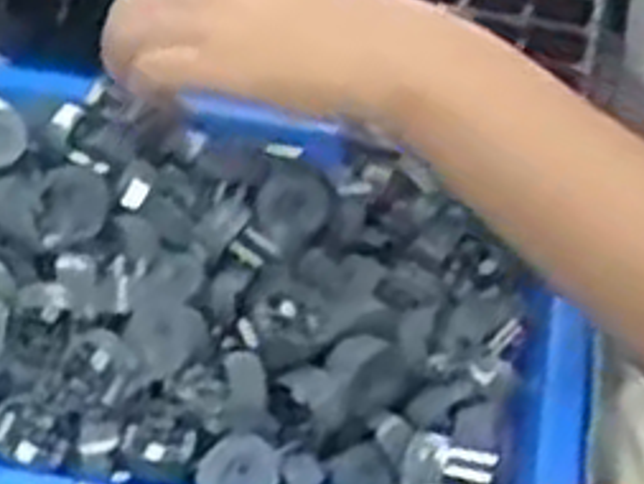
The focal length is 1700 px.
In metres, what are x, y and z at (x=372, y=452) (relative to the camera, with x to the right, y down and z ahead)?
(0.017, 0.073, 0.606)

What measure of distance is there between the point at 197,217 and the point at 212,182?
2.3 cm

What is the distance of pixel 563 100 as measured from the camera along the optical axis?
0.605 meters

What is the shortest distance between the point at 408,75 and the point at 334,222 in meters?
0.074

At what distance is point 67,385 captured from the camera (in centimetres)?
58.9

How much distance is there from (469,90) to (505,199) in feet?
0.137

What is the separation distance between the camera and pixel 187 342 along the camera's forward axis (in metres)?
0.592

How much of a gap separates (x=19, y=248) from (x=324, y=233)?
4.91 inches

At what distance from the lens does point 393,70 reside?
642mm

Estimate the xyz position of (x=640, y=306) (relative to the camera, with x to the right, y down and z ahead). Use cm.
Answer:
(10.8, 2.2, 59.7)

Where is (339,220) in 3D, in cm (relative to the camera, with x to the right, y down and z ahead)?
(0.7, -0.9, 68.0)

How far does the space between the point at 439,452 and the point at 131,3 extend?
21.5 centimetres

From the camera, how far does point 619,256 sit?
590 millimetres

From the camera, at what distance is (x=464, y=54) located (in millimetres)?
629

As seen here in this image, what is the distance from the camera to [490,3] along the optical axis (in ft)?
2.951

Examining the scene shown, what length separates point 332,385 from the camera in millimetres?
602

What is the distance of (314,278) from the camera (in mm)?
659
